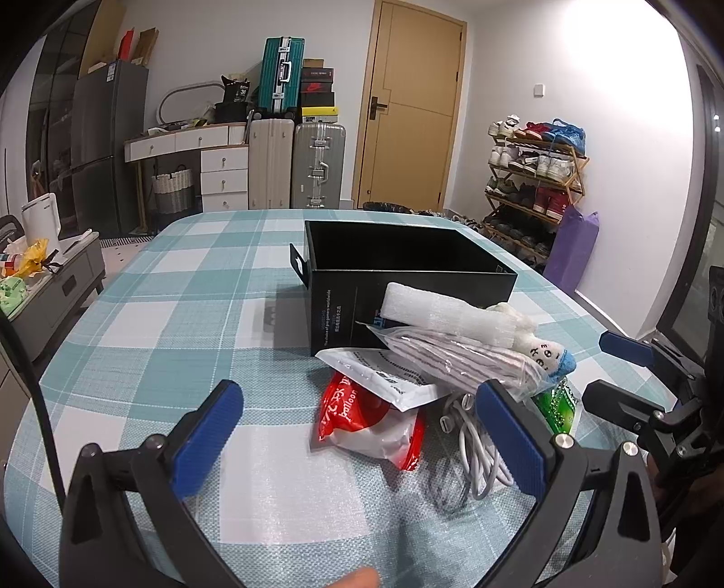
Operator: I'd like the distance from the camera to the door at pixel (407, 104). Give it in inches.
Robot: 77.8 inches from the camera.
Operator: Compared with the checked tablecloth at pixel (181, 317), is pixel (544, 130) closer to the camera?
Robot: no
Operator: Work out how far pixel (466, 175) is from the camera's viewpoint. Give it in inches.
Robot: It's roughly 88.6 inches from the lens.
Operator: Need depth of pixel (205, 109) from the camera. Give it in inches.
Robot: Around 52.1 inches.
Operator: How far is pixel (294, 164) from where the picture was taken (inches)?
Robot: Approximately 65.7 inches.
Operator: Depth-wise, pixel (425, 437) or pixel (245, 521): which comes first?
Robot: Pixel (245, 521), I think.
Operator: From this vantage point, how far off is pixel (541, 397) (inches)?
Robot: 6.3 inches from the camera.
